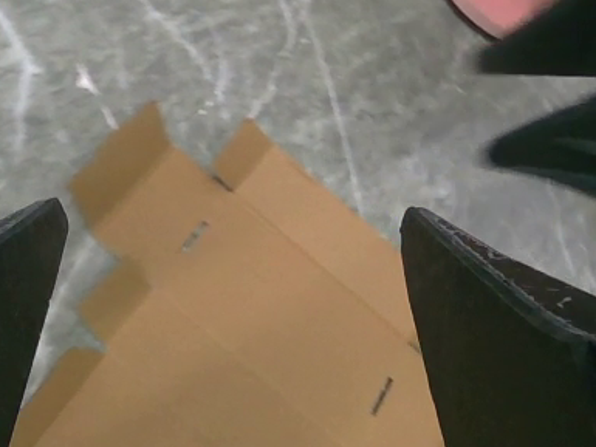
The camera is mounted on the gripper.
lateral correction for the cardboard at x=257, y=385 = right: 0.008 metres
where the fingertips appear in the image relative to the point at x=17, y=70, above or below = below
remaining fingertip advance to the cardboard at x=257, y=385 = 0.051 metres
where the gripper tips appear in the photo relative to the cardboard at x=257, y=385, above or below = above
